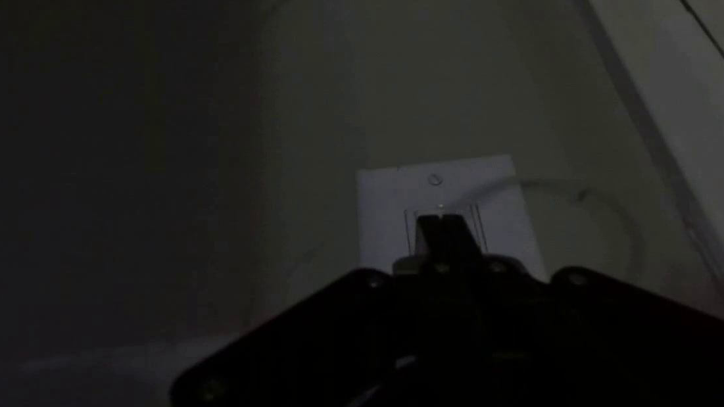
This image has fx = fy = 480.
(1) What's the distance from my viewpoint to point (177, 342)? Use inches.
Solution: 8.1 in
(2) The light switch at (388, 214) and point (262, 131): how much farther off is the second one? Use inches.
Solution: 1.5 in
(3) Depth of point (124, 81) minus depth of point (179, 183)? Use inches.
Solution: 2.0 in
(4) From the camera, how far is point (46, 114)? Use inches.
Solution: 11.7 in
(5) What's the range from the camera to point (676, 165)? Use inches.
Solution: 9.7 in
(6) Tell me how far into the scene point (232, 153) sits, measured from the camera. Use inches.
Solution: 10.4 in
